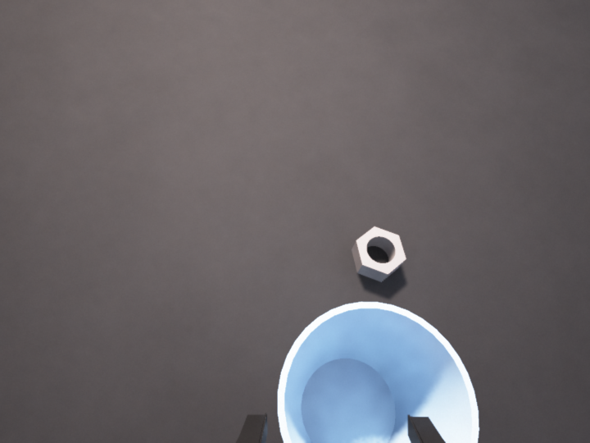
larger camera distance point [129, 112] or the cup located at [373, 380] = point [129, 112]
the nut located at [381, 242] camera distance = 291 mm
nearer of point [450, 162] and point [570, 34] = point [450, 162]
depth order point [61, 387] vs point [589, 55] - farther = point [589, 55]
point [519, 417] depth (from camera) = 250 mm
